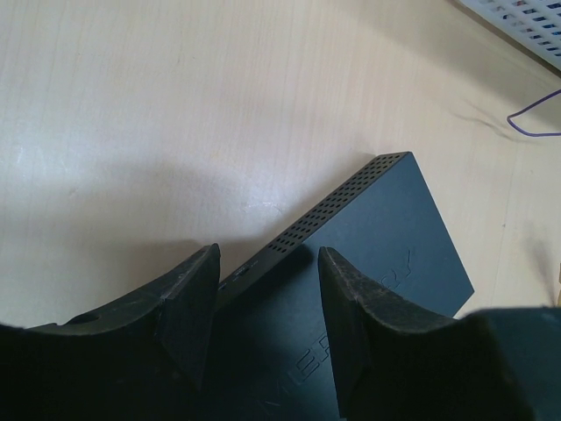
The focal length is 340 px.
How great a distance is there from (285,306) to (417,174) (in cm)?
9.6

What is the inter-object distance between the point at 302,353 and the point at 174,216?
0.083m

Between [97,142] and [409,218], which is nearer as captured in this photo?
[97,142]

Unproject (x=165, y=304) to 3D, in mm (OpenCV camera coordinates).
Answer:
(-29, 22, 84)

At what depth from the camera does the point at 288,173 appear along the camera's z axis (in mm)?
174

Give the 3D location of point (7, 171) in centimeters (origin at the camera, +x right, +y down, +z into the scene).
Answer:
(-10.1, -1.6, 12.4)

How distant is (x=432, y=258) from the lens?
0.597 ft

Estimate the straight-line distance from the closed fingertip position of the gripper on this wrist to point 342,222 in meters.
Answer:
0.037

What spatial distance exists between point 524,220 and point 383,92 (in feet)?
0.538

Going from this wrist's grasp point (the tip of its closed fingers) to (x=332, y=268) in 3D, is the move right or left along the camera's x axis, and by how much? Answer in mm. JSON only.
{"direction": "right", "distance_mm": 22}

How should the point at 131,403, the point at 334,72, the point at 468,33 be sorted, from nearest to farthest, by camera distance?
the point at 131,403, the point at 334,72, the point at 468,33

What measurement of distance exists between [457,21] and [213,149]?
18.4 cm

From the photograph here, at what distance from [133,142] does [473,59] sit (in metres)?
0.222

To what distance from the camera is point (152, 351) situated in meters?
0.073

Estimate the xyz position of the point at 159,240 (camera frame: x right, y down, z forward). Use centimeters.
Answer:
(-5.4, 1.1, 14.8)

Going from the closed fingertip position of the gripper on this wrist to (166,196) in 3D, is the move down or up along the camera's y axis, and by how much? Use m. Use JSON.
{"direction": "up", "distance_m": 0.025}

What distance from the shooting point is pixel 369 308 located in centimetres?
7.9

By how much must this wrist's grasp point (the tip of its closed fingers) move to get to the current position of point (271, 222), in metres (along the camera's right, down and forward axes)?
(0.000, -0.013, 0.022)

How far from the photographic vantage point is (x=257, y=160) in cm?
16.6

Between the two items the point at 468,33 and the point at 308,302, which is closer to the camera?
the point at 308,302

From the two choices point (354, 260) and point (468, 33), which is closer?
point (354, 260)

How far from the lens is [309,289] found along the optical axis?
15.1cm

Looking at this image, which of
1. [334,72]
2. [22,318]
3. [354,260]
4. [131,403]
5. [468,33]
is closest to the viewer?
[131,403]

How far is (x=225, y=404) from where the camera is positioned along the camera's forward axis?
5.41 inches

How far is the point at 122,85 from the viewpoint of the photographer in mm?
139

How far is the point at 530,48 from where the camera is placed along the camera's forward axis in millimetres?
239

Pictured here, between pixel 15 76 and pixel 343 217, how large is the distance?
0.140 meters
